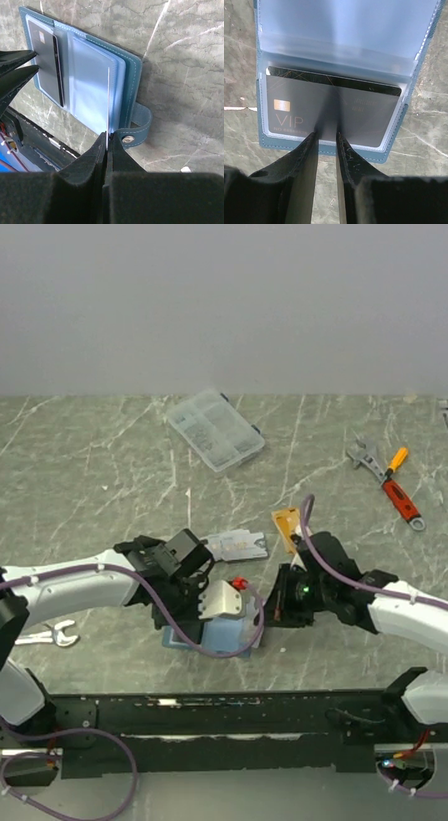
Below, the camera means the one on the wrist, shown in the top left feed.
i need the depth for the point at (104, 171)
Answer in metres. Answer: 0.082 m from the camera.
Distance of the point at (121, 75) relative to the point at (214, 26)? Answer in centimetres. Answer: Around 6.7 cm, point to point.
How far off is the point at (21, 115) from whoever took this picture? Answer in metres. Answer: 0.382 m, roughly.
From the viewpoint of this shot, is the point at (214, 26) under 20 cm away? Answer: yes
